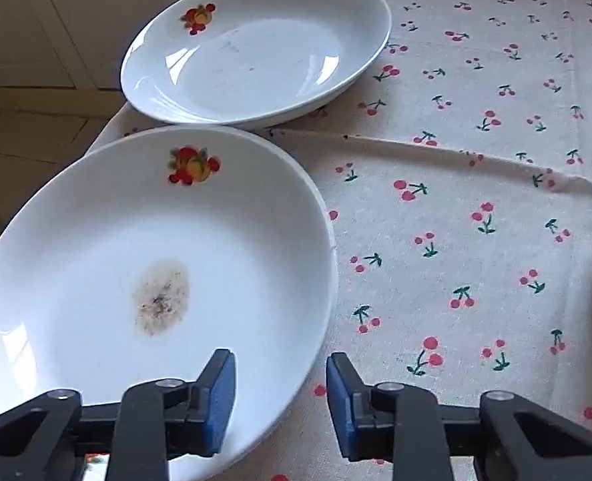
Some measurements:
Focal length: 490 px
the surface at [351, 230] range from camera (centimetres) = 25
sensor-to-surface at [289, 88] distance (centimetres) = 32
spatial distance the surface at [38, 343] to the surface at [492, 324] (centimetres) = 21
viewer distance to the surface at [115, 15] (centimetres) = 92
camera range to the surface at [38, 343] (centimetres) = 21
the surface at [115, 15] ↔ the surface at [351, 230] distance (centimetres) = 91
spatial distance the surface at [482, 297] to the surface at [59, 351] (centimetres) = 19
